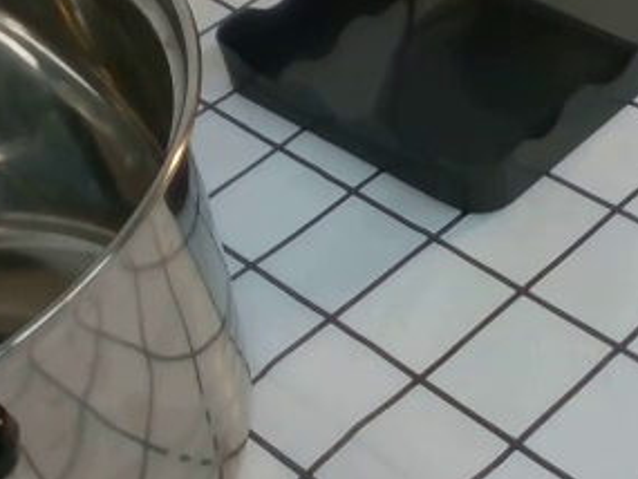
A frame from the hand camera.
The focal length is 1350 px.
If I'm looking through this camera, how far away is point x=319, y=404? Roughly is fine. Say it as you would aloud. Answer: forty-two centimetres
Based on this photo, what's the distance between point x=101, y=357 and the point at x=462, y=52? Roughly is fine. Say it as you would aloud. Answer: twenty-seven centimetres
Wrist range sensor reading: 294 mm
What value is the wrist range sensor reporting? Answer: 294 mm
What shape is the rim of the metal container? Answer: Round
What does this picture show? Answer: A shiny metal pot and a dark tray sit on a white surface with a grid of dark lines.
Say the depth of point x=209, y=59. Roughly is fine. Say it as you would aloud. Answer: fifty-six centimetres
